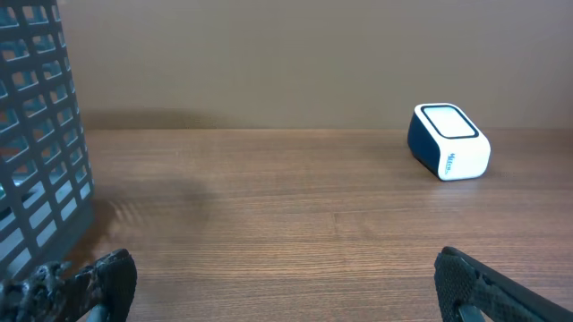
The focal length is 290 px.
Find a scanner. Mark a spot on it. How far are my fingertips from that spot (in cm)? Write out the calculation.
Where the fingertips would meet: at (284, 264), depth ≈ 9.5 cm
Scanner: at (451, 142), depth ≈ 43.7 cm
Ahead = object depth − fingertip depth = 43.7 − 9.5 = 34.2 cm
Right of the fingertips ≈ 24.9 cm
Down from the fingertips ≈ -6.3 cm
Distance = √(ahead² + right² + down²) = √(34.2² + 24.9² + (-6.3)²) = 42.8 cm
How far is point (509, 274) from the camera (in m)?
0.301
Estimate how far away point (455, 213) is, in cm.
38.6
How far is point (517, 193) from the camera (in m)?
0.428
